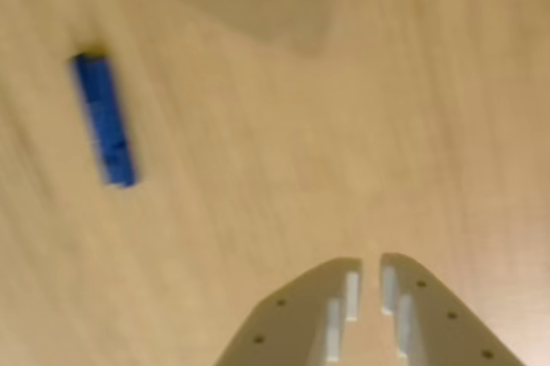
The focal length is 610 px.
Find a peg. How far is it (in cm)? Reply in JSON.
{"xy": [105, 118], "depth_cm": 19.8}
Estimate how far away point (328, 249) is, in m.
0.204
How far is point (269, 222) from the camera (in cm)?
20.6
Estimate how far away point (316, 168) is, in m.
0.192
